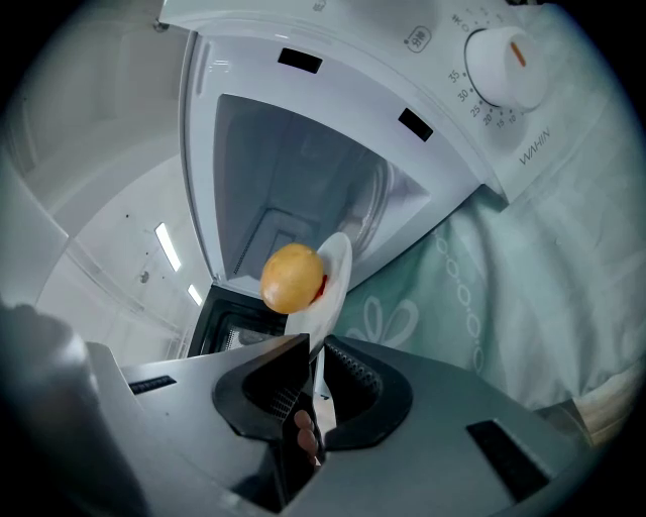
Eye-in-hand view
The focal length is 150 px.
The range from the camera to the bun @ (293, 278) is 14.3 cm.
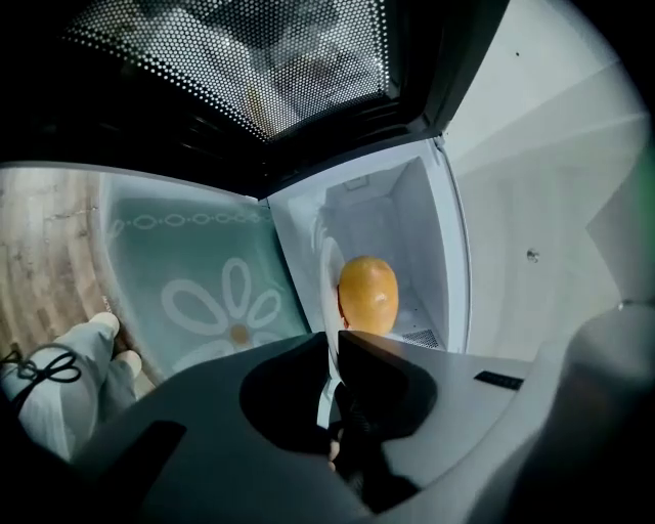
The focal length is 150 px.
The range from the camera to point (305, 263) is 21.1 cm.
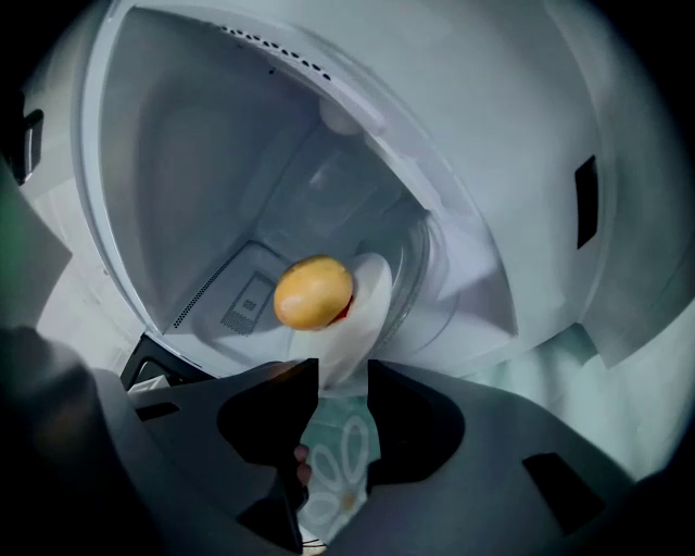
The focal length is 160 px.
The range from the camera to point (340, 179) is 24.8 cm.
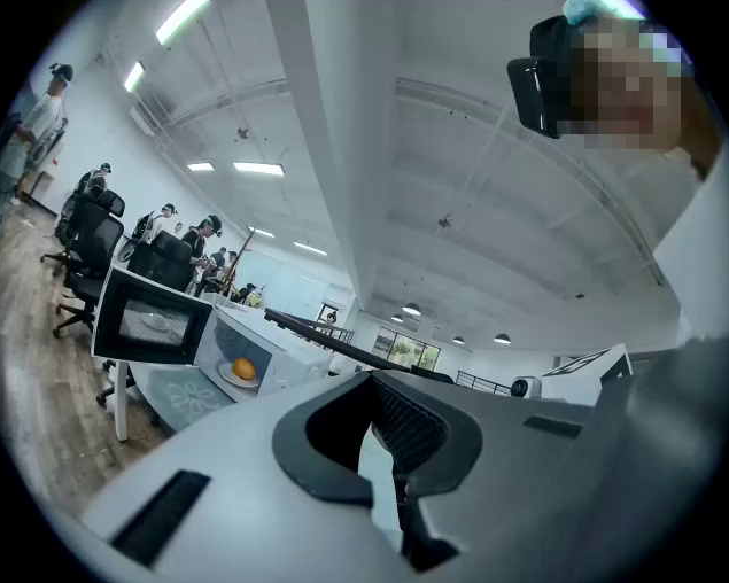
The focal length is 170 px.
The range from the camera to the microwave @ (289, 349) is 47.6 cm.
